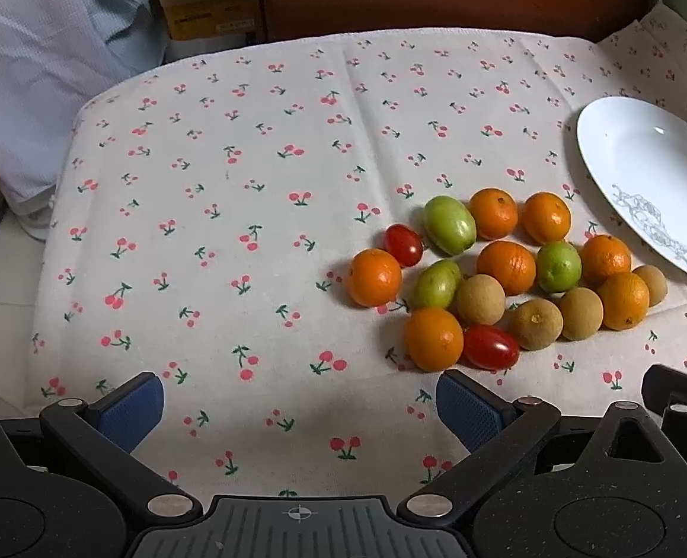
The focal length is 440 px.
what is distance of the cherry-print tablecloth at (241, 169) to the camera
Roughly is fine. Tell me briefly.
286 millimetres or so.
From the camera's viewpoint, is the spot at pixel (657, 292) closer in than the spot at pixel (179, 42)? True or false?
true
How much distance lies between the spot at pixel (664, 105) and the cherry-print tablecloth at (241, 169), point to point? Roughly is fine. Tell me briefly.
Approximately 424 millimetres.
Determine the distance from the spot at pixel (569, 425) to the spot at pixel (179, 42). Roughly is fine. Tell me briefly.
My estimate is 634 millimetres.
